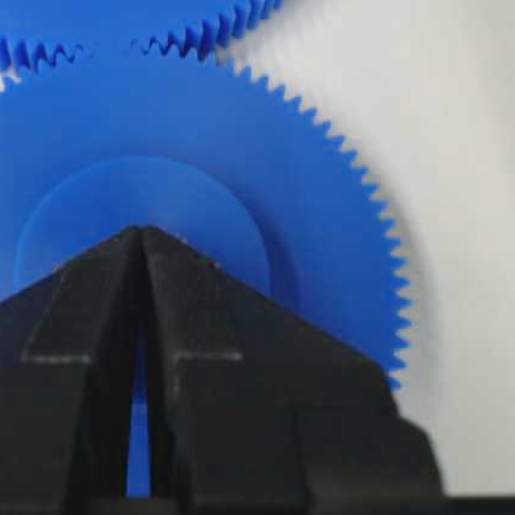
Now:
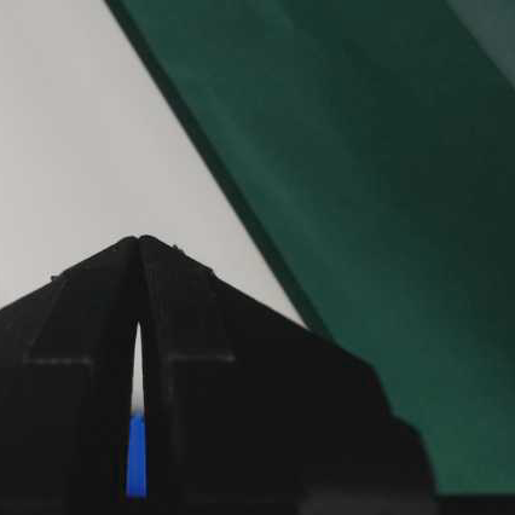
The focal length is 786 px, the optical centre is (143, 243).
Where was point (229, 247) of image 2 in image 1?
out of view
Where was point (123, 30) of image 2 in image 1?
out of view
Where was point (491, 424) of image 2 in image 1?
out of view
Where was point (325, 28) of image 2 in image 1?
out of view
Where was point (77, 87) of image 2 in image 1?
out of view
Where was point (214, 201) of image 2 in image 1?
out of view
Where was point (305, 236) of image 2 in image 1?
out of view
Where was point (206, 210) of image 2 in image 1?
out of view
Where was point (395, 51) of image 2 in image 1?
out of view
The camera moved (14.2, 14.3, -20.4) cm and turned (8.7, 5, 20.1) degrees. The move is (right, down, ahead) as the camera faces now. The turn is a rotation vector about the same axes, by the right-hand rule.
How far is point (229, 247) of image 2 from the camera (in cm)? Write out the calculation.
Same point in image 1: out of view, so can't triangulate
Depth by eye ≈ 33.4 cm
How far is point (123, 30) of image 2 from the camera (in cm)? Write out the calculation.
Same point in image 1: out of view, so can't triangulate
Depth by eye ≈ 37.3 cm
